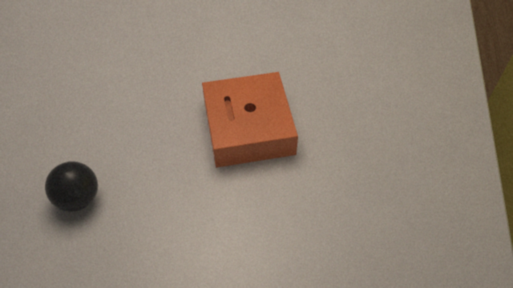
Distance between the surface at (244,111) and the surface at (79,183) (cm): 14.6 cm
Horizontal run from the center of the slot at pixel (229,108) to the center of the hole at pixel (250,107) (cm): 1.8 cm
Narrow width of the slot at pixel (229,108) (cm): 0.6 cm
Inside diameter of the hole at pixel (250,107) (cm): 1.0 cm
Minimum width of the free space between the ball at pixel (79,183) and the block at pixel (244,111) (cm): 9.5 cm
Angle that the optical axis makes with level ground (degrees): 54 degrees
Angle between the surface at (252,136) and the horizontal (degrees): 0 degrees
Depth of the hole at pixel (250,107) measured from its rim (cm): 1.0 cm
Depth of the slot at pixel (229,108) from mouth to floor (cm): 0.6 cm
